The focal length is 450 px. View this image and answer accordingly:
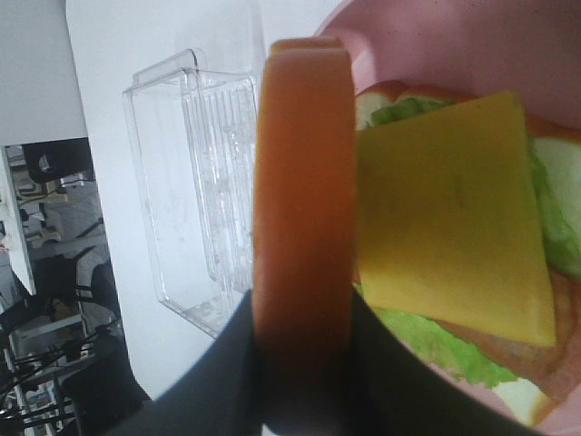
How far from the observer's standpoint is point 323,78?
0.278 ft

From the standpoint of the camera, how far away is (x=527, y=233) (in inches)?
5.51

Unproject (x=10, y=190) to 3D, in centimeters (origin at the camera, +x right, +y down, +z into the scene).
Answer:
(-123.5, -4.8, 202.3)

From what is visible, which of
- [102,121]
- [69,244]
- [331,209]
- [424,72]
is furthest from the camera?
[69,244]

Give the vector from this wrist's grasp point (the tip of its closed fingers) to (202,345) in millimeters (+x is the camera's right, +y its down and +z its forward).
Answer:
(-91, 119, 355)

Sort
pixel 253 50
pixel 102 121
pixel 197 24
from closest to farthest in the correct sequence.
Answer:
1. pixel 253 50
2. pixel 197 24
3. pixel 102 121

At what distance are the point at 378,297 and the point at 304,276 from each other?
12.5 cm

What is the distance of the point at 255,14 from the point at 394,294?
0.669 ft

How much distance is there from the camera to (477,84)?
0.593ft

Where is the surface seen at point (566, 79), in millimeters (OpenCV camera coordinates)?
(93, -41, 155)

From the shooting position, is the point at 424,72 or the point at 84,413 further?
the point at 84,413

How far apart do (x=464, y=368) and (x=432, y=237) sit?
0.193ft

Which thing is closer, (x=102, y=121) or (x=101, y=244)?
(x=102, y=121)

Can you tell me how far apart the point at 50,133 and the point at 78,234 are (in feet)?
11.299

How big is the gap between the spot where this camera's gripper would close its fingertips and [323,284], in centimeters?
4.3

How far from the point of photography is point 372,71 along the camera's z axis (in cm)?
21.5

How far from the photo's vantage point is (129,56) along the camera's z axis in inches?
19.29

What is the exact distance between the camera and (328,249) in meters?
0.080

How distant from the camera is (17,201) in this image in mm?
2037

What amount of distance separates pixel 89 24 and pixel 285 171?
60.2cm

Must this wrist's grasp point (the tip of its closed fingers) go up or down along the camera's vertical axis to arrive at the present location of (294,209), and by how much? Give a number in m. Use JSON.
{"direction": "up", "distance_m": 0.030}

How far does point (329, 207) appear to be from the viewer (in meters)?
0.079

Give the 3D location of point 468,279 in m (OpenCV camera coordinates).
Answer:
(0.062, 0.027, 0.157)

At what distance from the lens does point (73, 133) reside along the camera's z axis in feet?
2.290

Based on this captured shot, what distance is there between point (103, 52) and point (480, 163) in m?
0.530

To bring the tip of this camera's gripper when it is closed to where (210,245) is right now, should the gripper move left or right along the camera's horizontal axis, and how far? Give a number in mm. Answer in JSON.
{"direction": "left", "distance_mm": 73}
